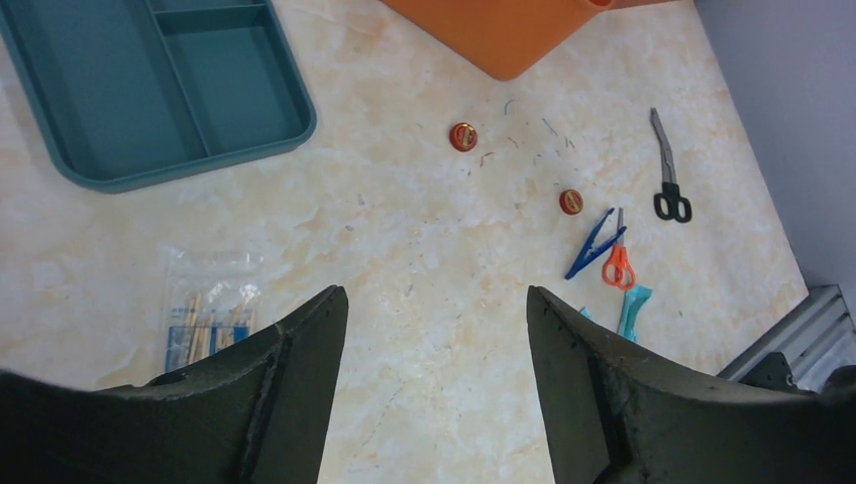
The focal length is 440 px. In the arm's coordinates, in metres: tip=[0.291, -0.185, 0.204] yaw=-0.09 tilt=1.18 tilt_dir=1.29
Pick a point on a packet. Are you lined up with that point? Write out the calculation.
Packet: at (210, 313)
Spot straight below the gripper: (327, 331)
Gap right in the picture ~ -0.078 m
Gap up in the picture ~ 0.009 m
Picture right, in the arm's axes = (cos(yaw), sin(yaw)) = (cos(-0.09), sin(-0.09)) = (0.996, -0.090)
Picture up, in the arm's axes = (-sin(yaw), cos(yaw)) = (0.090, 0.996)
Move = gap right * picture right + gap up * picture up = -0.078 * (0.996, -0.090) + 0.009 * (0.090, 0.996) = (-0.077, 0.016) m
Goal = tip + move = (0.291, -0.185) + (-0.077, 0.016) = (0.214, -0.169) m
Length of the move = sqrt((-0.077)**2 + 0.016**2) = 0.079 m
Lined up (within 0.02 m)? 0.079 >= 0.02, so no
